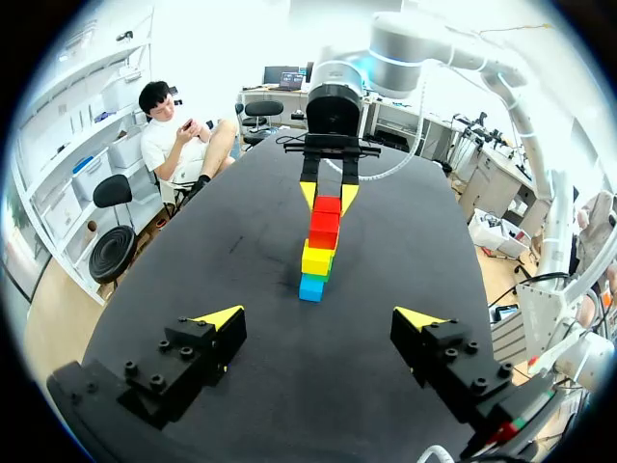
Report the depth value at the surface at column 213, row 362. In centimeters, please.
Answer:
6.3 cm
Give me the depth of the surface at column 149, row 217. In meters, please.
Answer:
1.201 m
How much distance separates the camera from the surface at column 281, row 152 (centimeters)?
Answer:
59.9 cm
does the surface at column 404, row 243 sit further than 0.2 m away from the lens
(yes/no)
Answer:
yes
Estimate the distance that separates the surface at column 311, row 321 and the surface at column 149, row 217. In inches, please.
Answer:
64.8 in
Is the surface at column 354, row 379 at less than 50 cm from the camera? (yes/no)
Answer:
yes
